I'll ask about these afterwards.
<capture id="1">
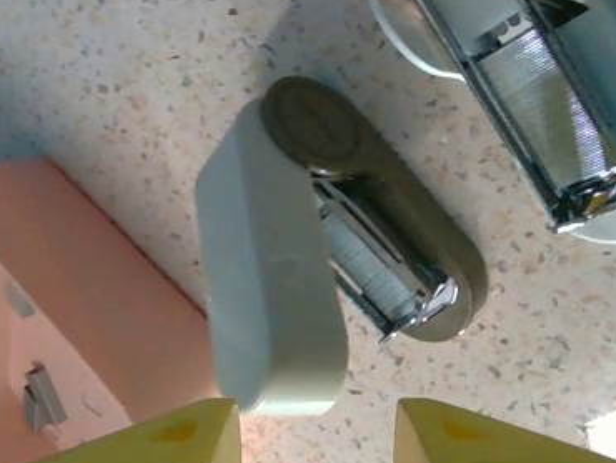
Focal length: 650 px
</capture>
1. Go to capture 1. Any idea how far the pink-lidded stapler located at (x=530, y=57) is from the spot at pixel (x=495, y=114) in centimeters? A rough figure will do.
1 cm.
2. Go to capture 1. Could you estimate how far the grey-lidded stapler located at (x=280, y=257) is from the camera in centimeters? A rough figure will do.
12 cm.
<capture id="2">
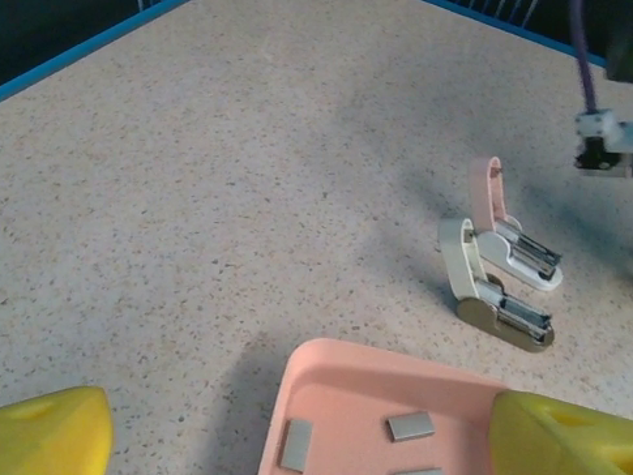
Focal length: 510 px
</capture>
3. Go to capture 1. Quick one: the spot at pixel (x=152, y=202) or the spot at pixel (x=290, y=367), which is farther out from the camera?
The spot at pixel (x=152, y=202).
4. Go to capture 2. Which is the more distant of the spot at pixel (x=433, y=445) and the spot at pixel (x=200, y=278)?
The spot at pixel (x=200, y=278).
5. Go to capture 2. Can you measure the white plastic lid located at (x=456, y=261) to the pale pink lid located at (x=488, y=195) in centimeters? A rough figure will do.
6 cm.
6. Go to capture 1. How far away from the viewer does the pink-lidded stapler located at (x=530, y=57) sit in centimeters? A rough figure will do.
10 cm.
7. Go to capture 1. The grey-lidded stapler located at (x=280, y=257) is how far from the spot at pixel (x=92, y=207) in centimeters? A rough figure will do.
13 cm.
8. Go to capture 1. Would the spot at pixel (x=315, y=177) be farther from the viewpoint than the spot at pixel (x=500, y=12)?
Yes.
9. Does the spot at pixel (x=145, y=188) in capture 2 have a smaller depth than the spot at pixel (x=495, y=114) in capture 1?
No.
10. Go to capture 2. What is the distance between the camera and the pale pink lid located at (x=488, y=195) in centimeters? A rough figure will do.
35 cm.
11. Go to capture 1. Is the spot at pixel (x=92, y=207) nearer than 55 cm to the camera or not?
Yes.
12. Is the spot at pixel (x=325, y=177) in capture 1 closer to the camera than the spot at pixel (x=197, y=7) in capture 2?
Yes.
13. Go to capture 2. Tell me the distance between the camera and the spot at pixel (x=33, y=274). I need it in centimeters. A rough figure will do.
32 cm.
